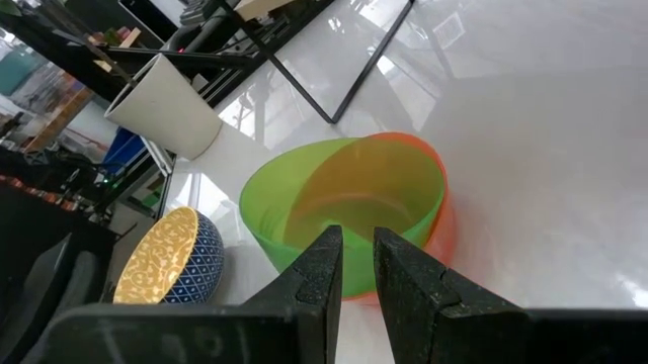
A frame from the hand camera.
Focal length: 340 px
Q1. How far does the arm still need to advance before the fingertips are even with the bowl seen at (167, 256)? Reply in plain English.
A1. Only counting the approach direction, the bowl seen at (167, 256) is forward of the fingertip plane by 8.7 inches.

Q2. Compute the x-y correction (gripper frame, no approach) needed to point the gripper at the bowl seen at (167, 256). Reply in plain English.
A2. The sideways and vertical offset from the gripper's axis to the bowl seen at (167, 256) is 7.6 inches left and 5.8 inches down.

